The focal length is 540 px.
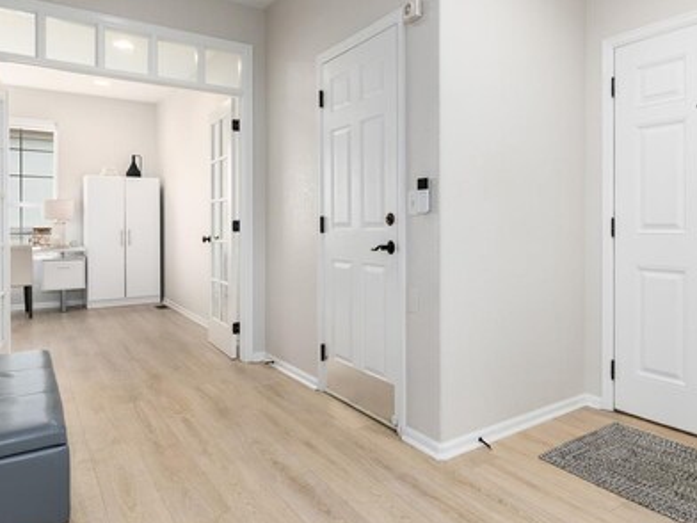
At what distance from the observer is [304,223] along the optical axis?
3.74 metres

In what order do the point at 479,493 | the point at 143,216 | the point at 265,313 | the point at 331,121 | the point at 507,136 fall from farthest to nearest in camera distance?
the point at 143,216 → the point at 265,313 → the point at 331,121 → the point at 507,136 → the point at 479,493

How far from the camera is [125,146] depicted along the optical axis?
7767 millimetres

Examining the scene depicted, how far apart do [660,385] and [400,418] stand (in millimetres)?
1388

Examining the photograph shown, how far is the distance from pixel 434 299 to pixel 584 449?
101 centimetres

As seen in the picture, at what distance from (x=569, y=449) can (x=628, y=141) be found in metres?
1.66

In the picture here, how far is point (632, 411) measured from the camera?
9.40 ft

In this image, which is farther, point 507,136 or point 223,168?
point 223,168

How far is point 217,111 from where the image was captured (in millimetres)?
4759

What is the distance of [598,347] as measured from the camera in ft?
9.93

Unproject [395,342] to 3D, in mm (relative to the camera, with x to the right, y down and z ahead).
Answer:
(258, 418, 2823)

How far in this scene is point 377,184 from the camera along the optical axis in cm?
294

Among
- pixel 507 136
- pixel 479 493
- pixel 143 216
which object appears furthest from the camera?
pixel 143 216

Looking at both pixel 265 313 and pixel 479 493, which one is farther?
pixel 265 313

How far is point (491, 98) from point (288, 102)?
177 centimetres

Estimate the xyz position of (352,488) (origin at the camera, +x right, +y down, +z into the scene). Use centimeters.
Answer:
(3, 92, 227)

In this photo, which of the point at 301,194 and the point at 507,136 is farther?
the point at 301,194

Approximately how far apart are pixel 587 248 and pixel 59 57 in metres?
3.50

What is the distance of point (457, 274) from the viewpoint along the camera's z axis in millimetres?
2533

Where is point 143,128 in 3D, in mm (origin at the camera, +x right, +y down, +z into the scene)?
(-2823, -1870, 7847)

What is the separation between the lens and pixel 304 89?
3.68m

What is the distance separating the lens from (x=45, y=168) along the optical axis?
24.2 ft

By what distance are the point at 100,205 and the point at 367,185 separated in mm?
5272
